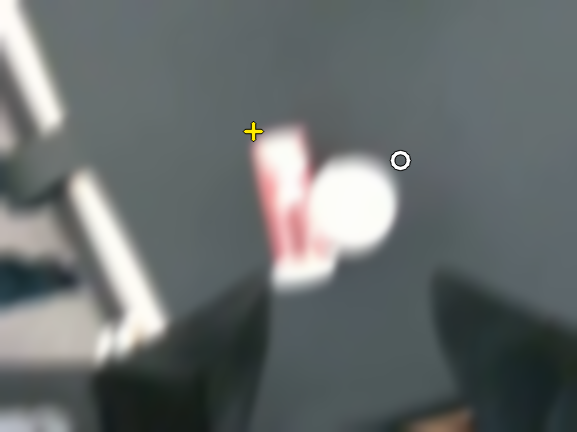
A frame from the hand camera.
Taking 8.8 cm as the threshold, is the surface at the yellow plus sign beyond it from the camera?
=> yes
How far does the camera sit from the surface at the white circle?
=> 17.5 cm or so.
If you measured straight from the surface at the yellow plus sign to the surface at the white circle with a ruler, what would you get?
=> My estimate is 7.1 cm.
